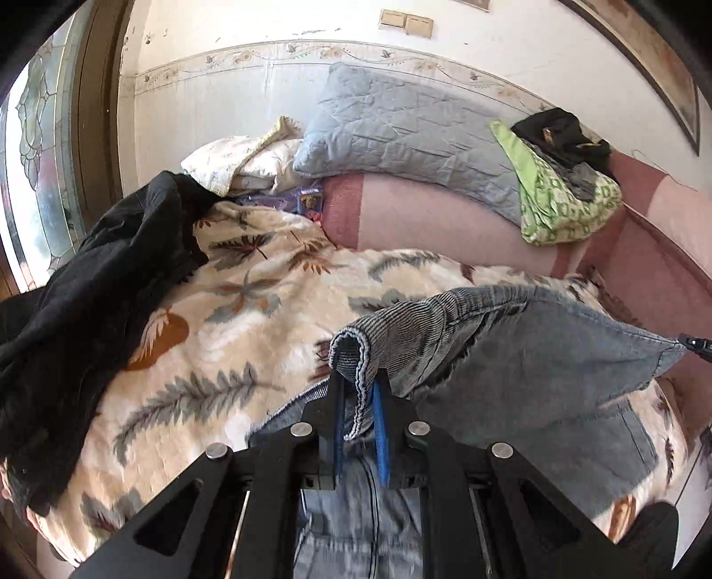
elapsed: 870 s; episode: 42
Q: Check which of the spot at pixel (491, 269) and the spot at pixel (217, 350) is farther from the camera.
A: The spot at pixel (491, 269) is further away.
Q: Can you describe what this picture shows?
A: Black gripper jaws are at a grey denim garment over a sofa covered with a leaf-patterned cream blanket, with a cushion and other fabrics piled behind.
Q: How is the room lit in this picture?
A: Brightly, seemingly by daylight
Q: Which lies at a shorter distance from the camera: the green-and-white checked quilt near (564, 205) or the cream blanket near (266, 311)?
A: The cream blanket is closer to the camera.
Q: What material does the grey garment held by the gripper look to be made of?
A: Denim
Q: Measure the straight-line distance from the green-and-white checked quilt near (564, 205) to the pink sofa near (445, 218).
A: Approximately 32.6 cm.
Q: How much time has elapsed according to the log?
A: 870 s
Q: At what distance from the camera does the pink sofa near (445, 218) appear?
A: Roughly 62.3 cm from the viewpoint.
